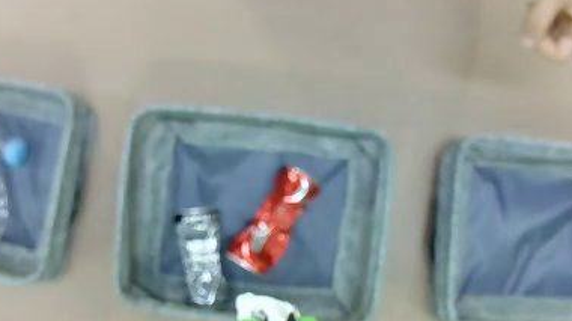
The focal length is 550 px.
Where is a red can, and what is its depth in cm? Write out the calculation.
Location: (258, 247)
Edge pixels: (244, 267), (307, 175)
Apparent size = √((307 − 244)² + (267 − 175)²) = 112 px
Actual size ≈ 12.1 cm
Depth = focal length × actual size / apparent size = 550 × 12.1 / 112 = 59.4 cm
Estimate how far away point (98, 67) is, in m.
0.65
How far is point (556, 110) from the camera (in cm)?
64.1
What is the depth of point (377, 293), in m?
0.57
